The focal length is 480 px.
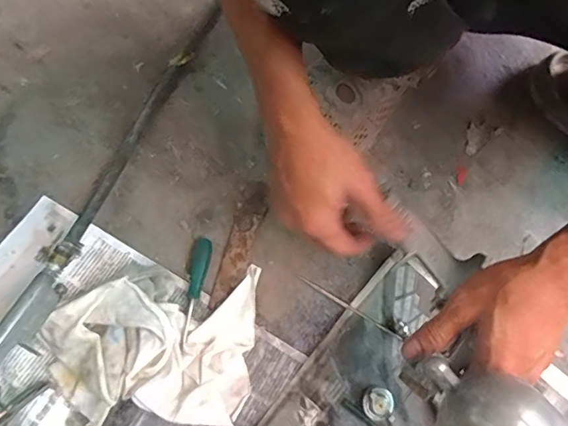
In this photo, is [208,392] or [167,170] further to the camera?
[167,170]

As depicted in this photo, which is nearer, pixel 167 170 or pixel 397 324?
pixel 397 324

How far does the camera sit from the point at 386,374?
488 mm

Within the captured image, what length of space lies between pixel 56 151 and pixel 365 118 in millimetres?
351

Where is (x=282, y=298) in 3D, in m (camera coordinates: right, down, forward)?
(0.000, 0.089, 0.508)

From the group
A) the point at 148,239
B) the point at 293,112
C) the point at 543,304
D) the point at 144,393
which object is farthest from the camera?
the point at 148,239

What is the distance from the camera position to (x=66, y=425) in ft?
1.569

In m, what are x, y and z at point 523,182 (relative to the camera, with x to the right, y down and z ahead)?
(0.284, -0.036, 0.544)

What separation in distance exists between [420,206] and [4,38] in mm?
541

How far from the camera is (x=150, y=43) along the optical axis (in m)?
0.610

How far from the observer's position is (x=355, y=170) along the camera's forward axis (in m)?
0.378

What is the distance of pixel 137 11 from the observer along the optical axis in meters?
0.625

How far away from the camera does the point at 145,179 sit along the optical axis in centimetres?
55.3

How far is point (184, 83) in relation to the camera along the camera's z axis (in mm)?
588

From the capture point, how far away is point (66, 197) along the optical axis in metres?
0.550

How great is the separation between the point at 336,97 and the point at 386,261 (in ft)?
0.604

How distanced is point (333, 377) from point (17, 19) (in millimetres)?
572

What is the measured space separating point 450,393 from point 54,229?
17.07 inches

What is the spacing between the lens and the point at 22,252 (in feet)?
1.731

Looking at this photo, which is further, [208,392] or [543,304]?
[208,392]

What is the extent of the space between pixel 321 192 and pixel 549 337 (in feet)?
0.623

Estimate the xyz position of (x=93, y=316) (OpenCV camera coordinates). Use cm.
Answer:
(-17.6, 9.6, 47.0)

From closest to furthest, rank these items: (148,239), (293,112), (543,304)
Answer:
(543,304)
(293,112)
(148,239)
